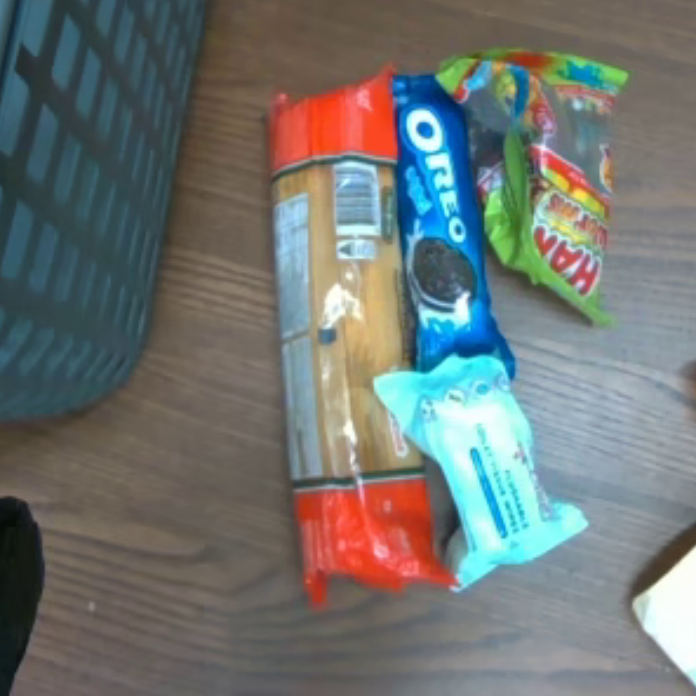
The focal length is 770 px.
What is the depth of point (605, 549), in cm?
43.7
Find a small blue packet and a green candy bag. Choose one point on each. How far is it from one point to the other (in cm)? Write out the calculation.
Small blue packet: pixel (438, 212), depth ≈ 44.8 cm
Green candy bag: pixel (537, 97), depth ≈ 43.3 cm
Gap in the image plane ≈ 8.5 cm
Depth gap = 44.8 − 43.3 = 1.5 cm
Total distance = √(gap in the image plane² + depth gap²) = √(8.5² + 1.5²) = 8.6 cm
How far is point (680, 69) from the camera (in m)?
0.515
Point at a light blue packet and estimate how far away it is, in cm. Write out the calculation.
Pixel: (454, 405)
Edges: (443, 363), (524, 561)
Span in pixels = √((524 − 443)² + (561 − 363)²) = 214 px
Physical span ≈ 11.3 cm
Distance = focal length × physical span / span in pixels = 770 × 11.3 / 214 = 40.7 cm
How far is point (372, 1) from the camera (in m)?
0.524
